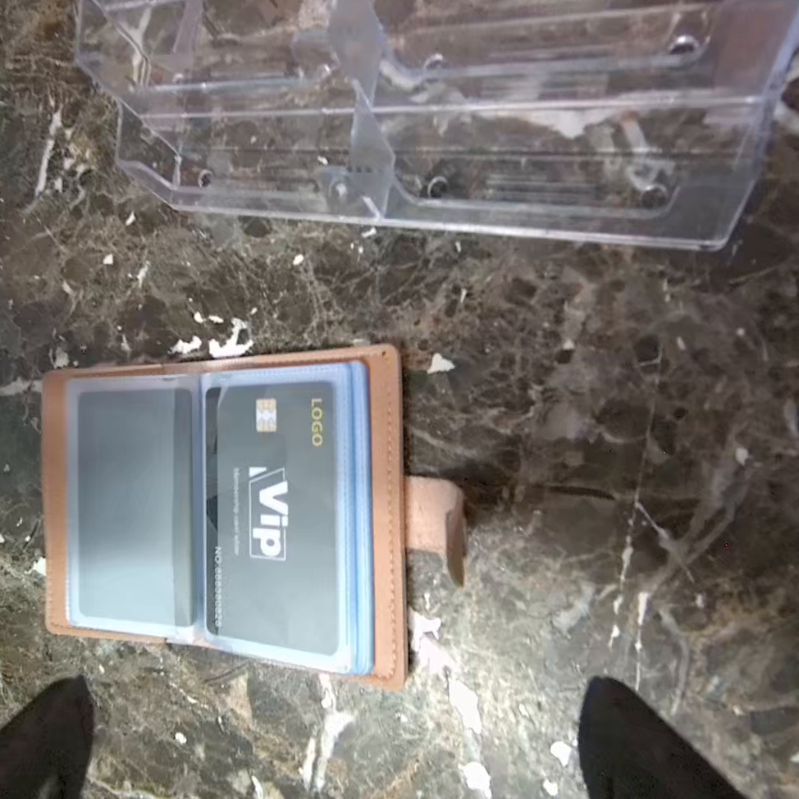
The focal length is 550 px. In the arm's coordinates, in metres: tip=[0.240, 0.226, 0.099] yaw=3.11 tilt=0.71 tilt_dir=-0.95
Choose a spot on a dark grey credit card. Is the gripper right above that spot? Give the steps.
Dark grey credit card: pixel (273, 582)
Going straight down, the gripper lands at: (463, 587)
Gap right in the image ≈ -0.064 m
Gap up in the image ≈ -0.004 m
Image right, in the arm's axes = (cos(yaw), sin(yaw)) = (cos(3.11), sin(3.11)) = (-1.000, 0.032)
Image up, in the arm's axes = (-sin(yaw), cos(yaw)) = (-0.032, -1.000)
Move = gap right * image right + gap up * image up = -0.064 * (-1.000, 0.032) + (-0.004) * (-0.032, -1.000) = (0.064, 0.002) m
New position = tip + move = (0.240, 0.226) + (0.064, 0.002) = (0.304, 0.228) m
Distance to move = sqrt(0.064^2 + 0.002^2) = 0.064 m
Lined up (within 0.02 m)? 0.064 >= 0.02, so no
